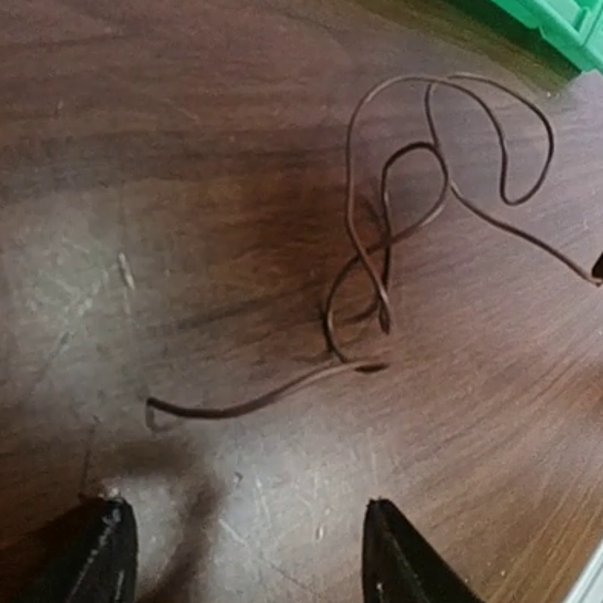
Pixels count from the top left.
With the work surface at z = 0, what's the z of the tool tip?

Approx. 1.7 cm

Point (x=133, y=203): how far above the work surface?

Approx. 0.0 cm

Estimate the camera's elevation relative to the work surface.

Approx. 10.3 cm

